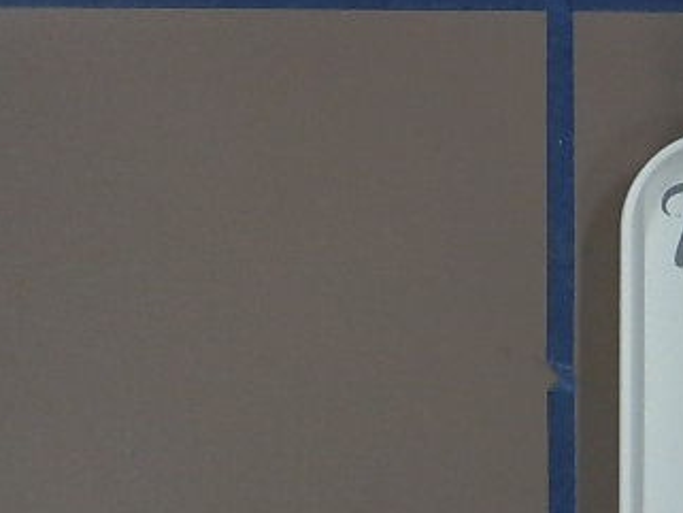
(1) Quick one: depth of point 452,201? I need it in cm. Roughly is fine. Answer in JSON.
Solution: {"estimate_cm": 35}
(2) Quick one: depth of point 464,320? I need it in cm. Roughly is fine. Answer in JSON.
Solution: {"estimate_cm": 35}
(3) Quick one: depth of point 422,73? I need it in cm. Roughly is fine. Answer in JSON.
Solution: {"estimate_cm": 35}
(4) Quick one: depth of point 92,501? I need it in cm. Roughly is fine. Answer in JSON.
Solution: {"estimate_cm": 36}
